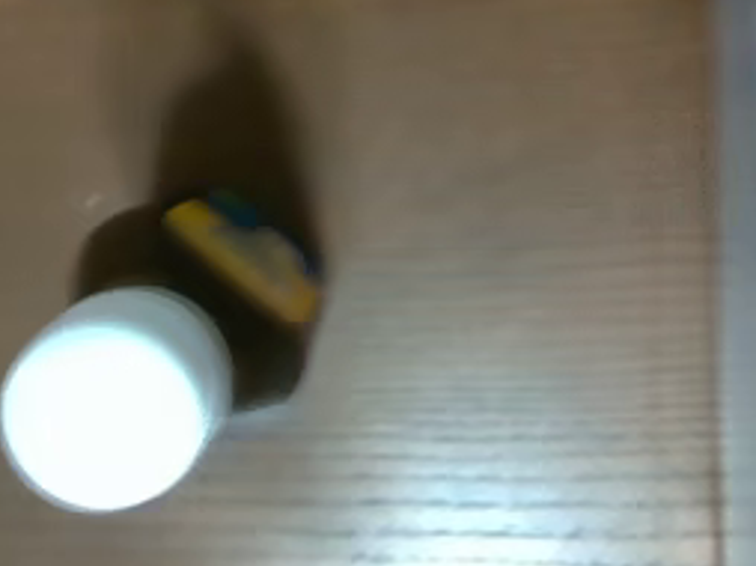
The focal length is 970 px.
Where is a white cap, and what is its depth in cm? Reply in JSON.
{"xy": [117, 388], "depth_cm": 14.0}
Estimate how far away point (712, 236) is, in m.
0.243
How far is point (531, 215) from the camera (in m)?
0.245
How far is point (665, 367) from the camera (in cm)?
24.8
